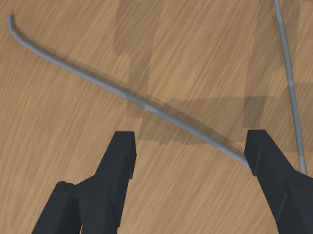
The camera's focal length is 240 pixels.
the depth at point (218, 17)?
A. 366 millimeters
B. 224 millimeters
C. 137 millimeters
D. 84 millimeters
C. 137 millimeters
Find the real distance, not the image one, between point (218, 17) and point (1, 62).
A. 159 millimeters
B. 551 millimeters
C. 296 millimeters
A. 159 millimeters
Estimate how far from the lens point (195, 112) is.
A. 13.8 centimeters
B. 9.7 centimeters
A. 13.8 centimeters
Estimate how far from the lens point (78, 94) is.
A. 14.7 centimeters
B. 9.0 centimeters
A. 14.7 centimeters
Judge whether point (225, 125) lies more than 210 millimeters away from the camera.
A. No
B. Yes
A. No
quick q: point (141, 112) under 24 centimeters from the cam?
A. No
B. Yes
B. Yes
